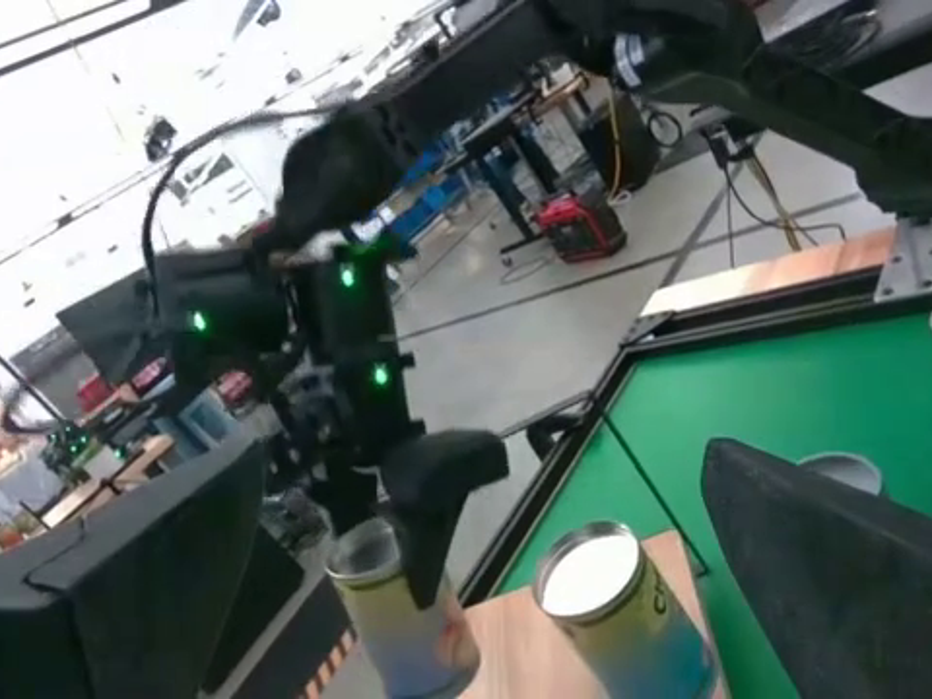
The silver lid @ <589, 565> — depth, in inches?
About 13.8 inches.
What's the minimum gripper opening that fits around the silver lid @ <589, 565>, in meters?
Approximately 0.065 meters.
